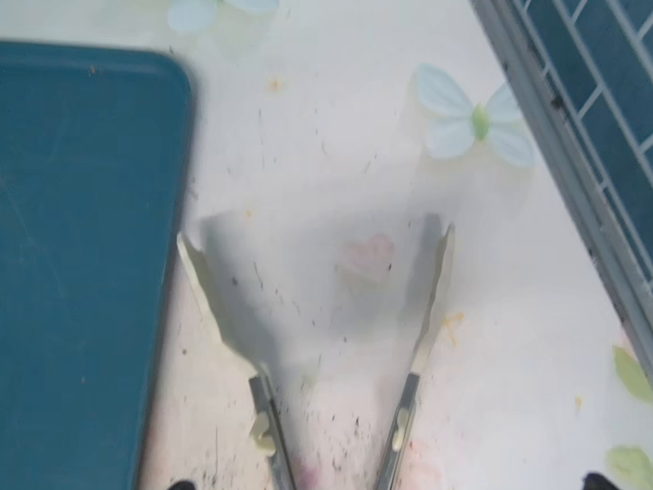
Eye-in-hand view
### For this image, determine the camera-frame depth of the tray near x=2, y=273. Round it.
26 cm

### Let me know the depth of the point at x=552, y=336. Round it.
24 cm

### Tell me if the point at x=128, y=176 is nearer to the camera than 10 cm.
No

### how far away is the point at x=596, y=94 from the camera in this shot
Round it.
31 cm

